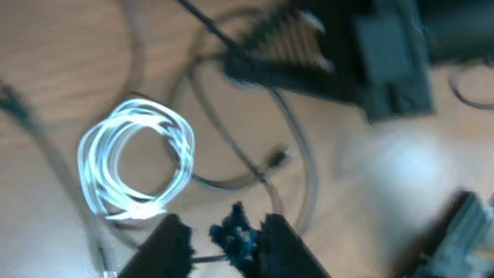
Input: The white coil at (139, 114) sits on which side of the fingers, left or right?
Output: left
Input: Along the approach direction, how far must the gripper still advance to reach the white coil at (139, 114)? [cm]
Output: 26.1 cm
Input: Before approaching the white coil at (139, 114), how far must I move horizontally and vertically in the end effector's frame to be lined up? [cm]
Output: left: 8.6 cm / down: 10.3 cm
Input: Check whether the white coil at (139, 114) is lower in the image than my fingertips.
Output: no
